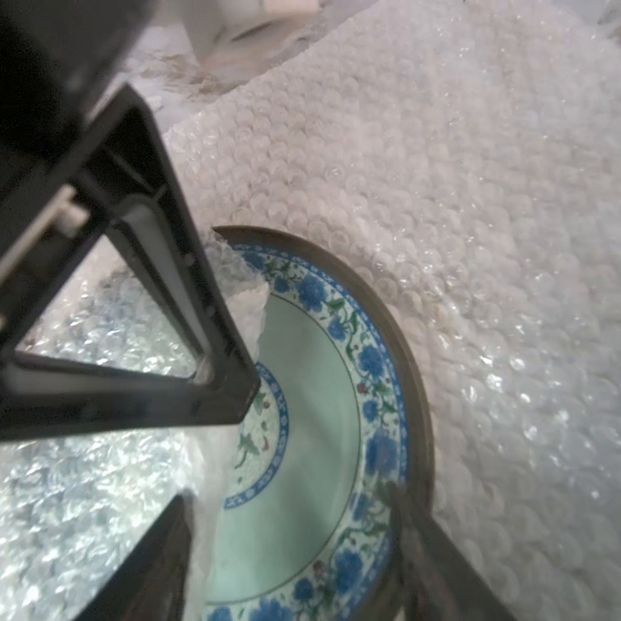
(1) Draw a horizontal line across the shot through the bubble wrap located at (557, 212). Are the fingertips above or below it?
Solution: The fingertips appear below the bubble wrap located at (557, 212) in the shot.
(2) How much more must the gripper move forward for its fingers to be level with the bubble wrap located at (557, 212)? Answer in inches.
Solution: The bubble wrap located at (557, 212) is 3 in ahead.
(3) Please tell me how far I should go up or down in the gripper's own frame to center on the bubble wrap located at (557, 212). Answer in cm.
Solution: The up/down move of the end effector in its own frame that lines it up with the bubble wrap located at (557, 212) is 6 cm up.
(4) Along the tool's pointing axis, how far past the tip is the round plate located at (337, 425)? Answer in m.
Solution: I'd say 0.03 m.
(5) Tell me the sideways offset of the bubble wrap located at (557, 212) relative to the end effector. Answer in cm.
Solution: 11 cm to the right or so.
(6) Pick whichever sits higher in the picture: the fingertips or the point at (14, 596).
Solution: The fingertips are higher in the picture.
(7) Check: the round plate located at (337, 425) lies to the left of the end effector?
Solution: No
